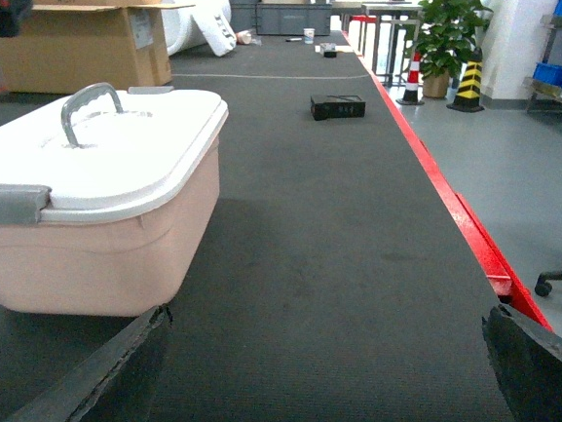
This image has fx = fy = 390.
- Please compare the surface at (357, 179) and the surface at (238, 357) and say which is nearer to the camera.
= surface at (238, 357)
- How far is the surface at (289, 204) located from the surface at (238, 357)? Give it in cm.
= 30.2
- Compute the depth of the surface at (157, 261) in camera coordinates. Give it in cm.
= 36.1
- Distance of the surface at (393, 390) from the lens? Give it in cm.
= 32.8
